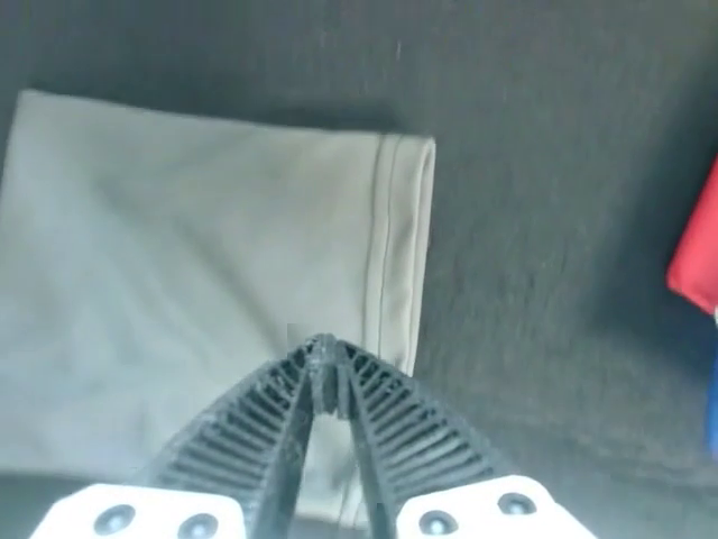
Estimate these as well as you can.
- I'd like the distance from the camera to the red shirt at pixel (698, 264).
- 20.3 cm
- Give me the depth of the grey shirt at pixel (192, 248).
- 22.1 cm
- How far does the camera sit from the spot at (19, 115)?
- 22.2 cm
- What is the depth value of the spot at (164, 216)?
- 22.2 cm
- From the camera, how far is the spot at (369, 325)?
- 21.8 cm
